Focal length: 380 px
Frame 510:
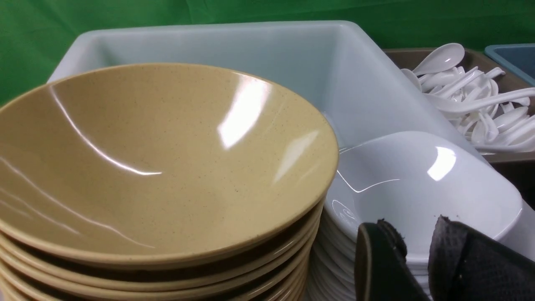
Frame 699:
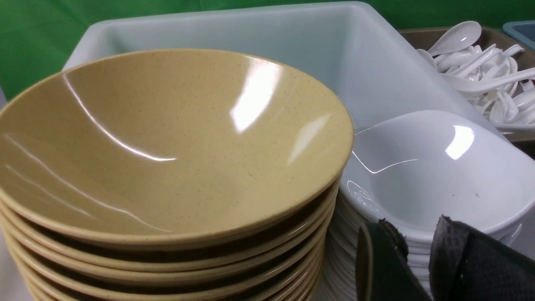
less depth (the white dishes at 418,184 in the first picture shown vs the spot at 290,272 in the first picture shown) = spot at 290,272 in the first picture shown
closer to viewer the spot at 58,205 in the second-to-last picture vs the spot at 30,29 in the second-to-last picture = spot at 58,205 in the second-to-last picture
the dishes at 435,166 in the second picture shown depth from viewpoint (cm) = 29.6
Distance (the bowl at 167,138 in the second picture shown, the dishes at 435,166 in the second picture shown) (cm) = 22.0
